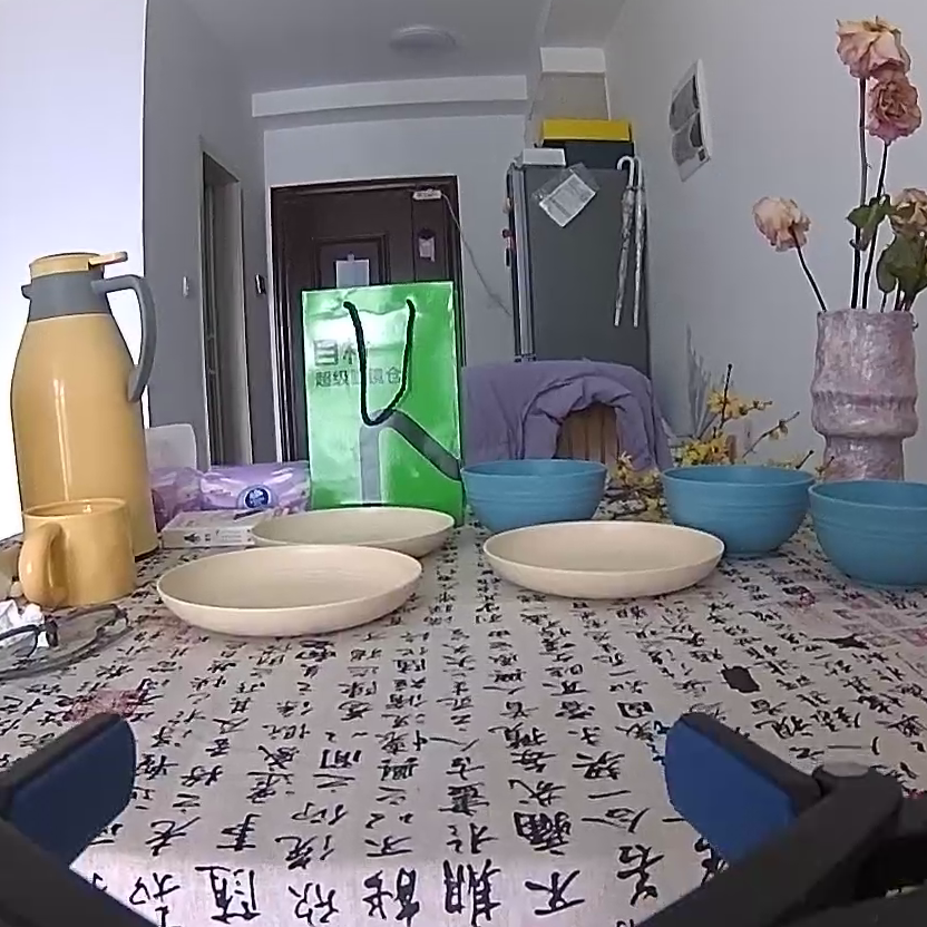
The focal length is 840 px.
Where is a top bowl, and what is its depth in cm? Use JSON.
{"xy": [520, 490], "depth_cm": 77.2}
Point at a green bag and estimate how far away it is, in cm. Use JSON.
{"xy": [384, 420], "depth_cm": 91.6}
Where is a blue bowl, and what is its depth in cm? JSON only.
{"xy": [893, 535], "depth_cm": 53.9}
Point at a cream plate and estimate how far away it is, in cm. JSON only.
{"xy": [595, 575], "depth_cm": 57.6}
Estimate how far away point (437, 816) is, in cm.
31.6
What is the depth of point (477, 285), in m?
5.08
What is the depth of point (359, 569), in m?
0.66
